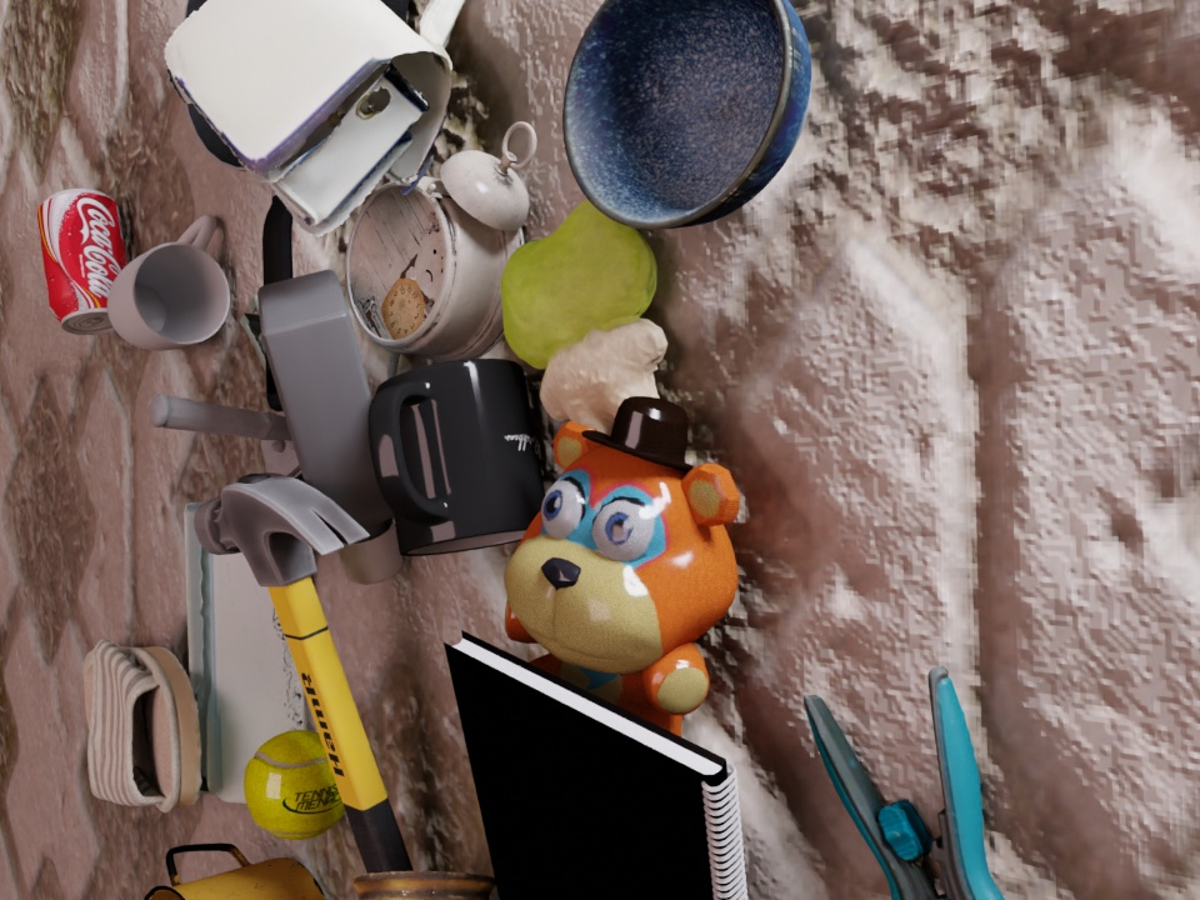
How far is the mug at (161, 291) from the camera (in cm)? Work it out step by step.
Edge pixels: (199, 217), (199, 344)
True size ≈ 9.2 cm
Size in the image = 344 - 217 = 127 px
Focal length ≈ 1150 px
Depth = focal length * true size / size in the image = 1150 * 9.2 / 127 = 83.3 cm
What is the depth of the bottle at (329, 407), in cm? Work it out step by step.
Edge pixels: (295, 278), (373, 583)
True size ≈ 17.7 cm
Size in the image = sqrt((373 - 295)^2 + (583 - 278)^2) = 315 px
Depth = focal length * true size / size in the image = 1150 * 17.7 / 315 = 64.6 cm
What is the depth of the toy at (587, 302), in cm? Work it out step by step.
Edge pixels: (586, 199), (586, 425)
True size ≈ 10.9 cm
Size in the image = 425 - 199 = 226 px
Depth = focal length * true size / size in the image = 1150 * 10.9 / 226 = 55.5 cm
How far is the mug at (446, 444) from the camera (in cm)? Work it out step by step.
Edge pixels: (457, 362), (457, 552)
True size ≈ 9.5 cm
Size in the image = 552 - 362 = 190 px
Depth = focal length * true size / size in the image = 1150 * 9.5 / 190 = 57.5 cm
